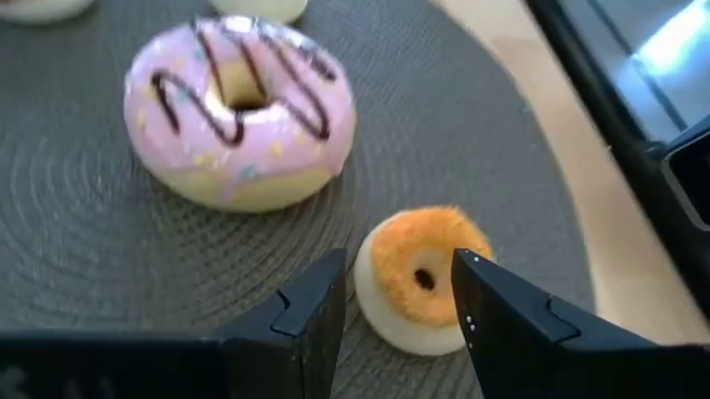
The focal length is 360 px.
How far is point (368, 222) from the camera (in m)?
0.144
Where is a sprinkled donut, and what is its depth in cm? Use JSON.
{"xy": [225, 57], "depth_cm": 13.2}
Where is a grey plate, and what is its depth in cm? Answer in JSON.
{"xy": [127, 259], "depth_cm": 11.8}
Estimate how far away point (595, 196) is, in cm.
18.2
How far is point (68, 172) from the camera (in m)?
0.127
